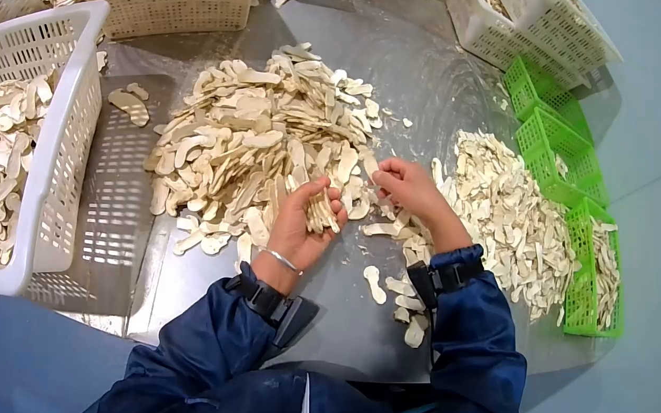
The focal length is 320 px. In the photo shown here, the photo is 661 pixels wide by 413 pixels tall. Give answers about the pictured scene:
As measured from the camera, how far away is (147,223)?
0.416 metres

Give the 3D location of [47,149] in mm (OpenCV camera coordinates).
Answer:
(-275, -58, 221)

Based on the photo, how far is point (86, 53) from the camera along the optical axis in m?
0.268

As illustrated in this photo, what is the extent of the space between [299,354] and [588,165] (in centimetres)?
102.5

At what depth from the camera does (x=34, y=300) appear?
12.26 inches

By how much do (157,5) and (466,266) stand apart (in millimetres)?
693

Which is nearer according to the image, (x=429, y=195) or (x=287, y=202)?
(x=287, y=202)

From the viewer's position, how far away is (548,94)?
0.917m

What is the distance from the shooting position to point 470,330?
36.5cm

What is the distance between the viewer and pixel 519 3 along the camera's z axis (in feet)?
2.135

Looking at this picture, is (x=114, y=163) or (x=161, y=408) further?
(x=114, y=163)

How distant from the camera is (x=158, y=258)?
40.2cm

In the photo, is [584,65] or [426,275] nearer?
[426,275]

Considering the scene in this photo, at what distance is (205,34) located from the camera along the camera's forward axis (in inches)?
23.01

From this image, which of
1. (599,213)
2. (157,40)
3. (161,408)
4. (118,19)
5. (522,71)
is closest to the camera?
(161,408)

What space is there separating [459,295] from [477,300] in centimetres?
2.9

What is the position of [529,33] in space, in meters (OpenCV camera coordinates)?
(0.590, -0.495, 0.700)

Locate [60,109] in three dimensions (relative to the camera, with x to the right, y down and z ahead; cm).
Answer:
(-28.0, -10.5, 23.8)

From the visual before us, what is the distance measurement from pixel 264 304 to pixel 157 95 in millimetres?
413

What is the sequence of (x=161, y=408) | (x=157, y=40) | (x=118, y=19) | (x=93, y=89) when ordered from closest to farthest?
(x=161, y=408) → (x=93, y=89) → (x=118, y=19) → (x=157, y=40)

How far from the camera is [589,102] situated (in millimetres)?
827

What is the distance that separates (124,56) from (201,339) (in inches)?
22.19

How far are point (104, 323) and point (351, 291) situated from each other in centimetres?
36.5
